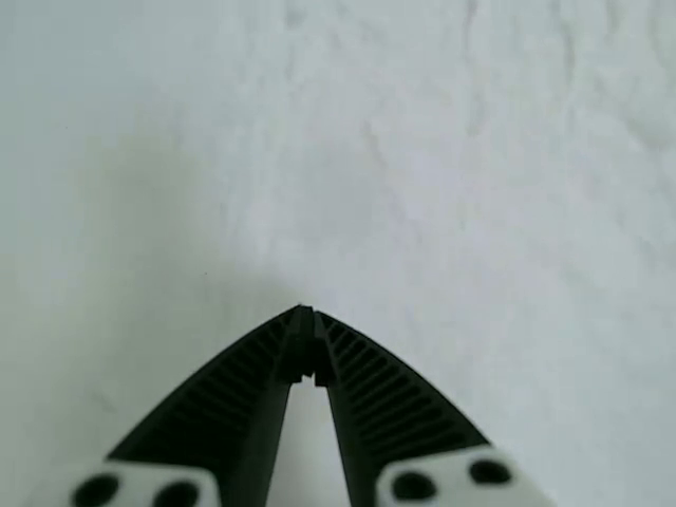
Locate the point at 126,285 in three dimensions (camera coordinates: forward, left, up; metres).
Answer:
(0.179, 0.079, -0.012)

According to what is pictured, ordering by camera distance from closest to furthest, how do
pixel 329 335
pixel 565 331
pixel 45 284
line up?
pixel 329 335, pixel 565 331, pixel 45 284

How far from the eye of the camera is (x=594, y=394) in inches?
5.43

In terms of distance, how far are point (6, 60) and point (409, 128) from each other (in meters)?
0.189

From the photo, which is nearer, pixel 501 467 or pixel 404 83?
pixel 501 467

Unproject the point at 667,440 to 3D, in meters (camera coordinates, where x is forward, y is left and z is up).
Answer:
(0.132, -0.091, -0.052)

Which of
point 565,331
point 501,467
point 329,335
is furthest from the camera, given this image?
point 565,331

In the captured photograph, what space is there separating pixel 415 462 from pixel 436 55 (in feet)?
0.471

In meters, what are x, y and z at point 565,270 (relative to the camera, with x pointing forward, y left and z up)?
(0.147, -0.070, -0.005)

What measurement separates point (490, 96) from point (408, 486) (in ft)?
0.438

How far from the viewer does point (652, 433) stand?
13.3 centimetres

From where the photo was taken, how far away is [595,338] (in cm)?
14.1

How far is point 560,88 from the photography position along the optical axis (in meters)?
0.160

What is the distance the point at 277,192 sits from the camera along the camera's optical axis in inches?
6.86

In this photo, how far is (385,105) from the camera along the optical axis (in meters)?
0.173

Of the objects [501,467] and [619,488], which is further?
[619,488]

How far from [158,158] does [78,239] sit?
0.044 metres

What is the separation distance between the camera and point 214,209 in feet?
0.584

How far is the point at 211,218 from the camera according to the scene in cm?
17.8

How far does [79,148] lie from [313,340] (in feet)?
0.468

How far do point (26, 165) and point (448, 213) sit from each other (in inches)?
6.87

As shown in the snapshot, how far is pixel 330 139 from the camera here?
17.4cm
